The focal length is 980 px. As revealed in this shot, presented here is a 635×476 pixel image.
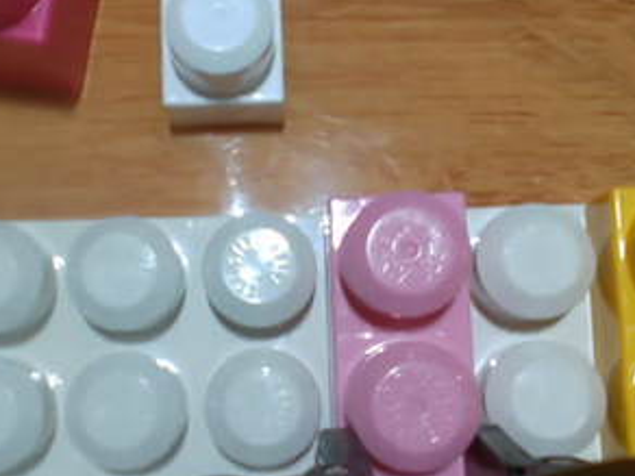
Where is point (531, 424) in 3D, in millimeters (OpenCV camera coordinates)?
(47, 41, 218)

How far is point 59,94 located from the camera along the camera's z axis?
266 millimetres

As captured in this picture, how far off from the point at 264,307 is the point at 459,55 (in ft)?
0.316

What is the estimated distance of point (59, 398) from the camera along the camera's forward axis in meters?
0.229

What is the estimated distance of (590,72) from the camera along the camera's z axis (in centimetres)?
27.3

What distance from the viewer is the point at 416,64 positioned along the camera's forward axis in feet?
0.892

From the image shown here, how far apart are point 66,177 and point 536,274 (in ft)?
0.414

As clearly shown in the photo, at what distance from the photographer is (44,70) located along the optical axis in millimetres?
250

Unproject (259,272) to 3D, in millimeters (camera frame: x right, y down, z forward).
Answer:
(-13, 8, 223)

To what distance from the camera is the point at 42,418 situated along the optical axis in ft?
0.718

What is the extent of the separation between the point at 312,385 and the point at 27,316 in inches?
2.65

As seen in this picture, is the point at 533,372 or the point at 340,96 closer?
the point at 533,372

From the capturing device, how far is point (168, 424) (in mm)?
219

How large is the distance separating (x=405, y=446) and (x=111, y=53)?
0.140 m

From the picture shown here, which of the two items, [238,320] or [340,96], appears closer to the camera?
[238,320]

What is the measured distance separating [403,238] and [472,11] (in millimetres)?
96

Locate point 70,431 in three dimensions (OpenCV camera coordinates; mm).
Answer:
(-56, 44, 220)

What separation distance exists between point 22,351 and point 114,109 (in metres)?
0.074

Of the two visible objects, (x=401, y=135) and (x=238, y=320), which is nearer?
(x=238, y=320)

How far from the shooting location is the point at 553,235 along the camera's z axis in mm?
225

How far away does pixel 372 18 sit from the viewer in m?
0.274
